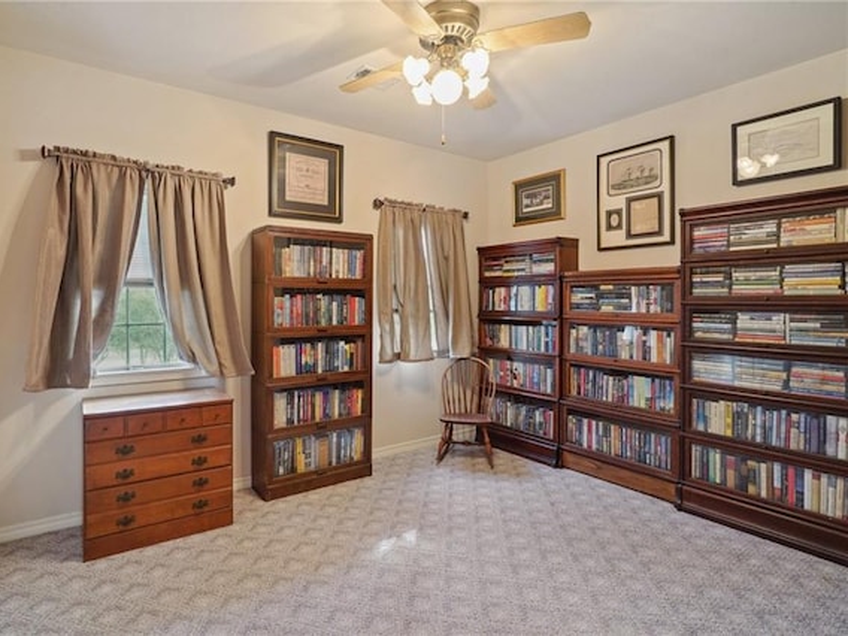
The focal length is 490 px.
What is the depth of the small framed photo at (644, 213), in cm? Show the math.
Edges: (644, 194), (644, 237)
True size ≈ 32.5 cm
Size in pixels = 237 - 194 = 43 px
Distance from the camera = focal length * true size / size in pixels = 490 * 32.5 / 43 = 370.3 cm
